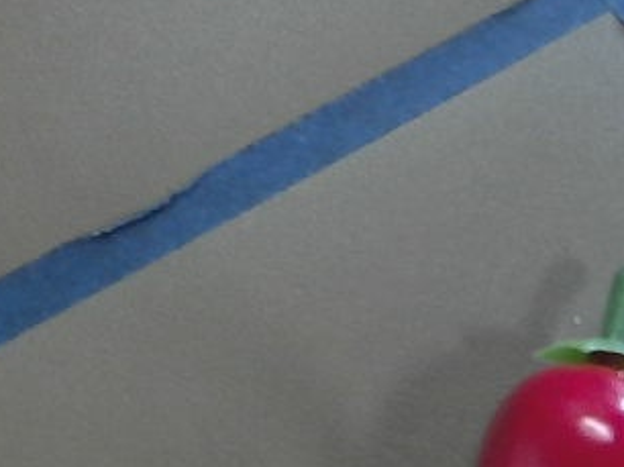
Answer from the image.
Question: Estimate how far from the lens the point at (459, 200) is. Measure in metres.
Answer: Approximately 0.170 m.

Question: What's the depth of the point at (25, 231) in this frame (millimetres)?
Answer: Roughly 164 mm.

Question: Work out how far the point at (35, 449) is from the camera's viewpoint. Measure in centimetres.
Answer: Depth: 15.7 cm.

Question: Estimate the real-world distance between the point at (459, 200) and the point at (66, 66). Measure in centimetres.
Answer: They're about 7.3 cm apart.

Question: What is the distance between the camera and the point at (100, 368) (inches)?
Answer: It's 6.3 in away.

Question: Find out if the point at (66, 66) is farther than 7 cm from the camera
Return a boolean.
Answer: True

